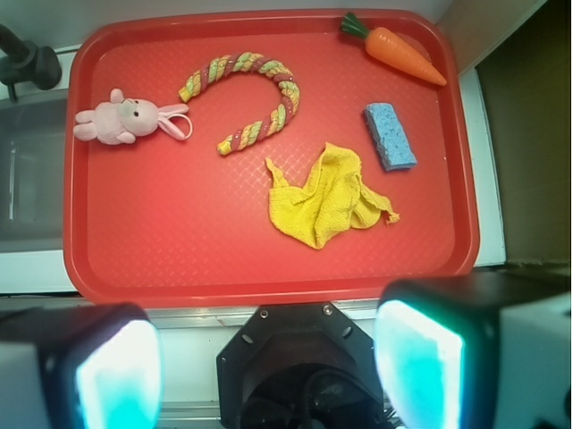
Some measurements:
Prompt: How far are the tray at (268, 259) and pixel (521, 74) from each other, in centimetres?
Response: 31.2 cm

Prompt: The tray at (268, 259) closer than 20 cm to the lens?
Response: No

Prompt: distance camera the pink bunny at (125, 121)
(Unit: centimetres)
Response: 26.9 cm

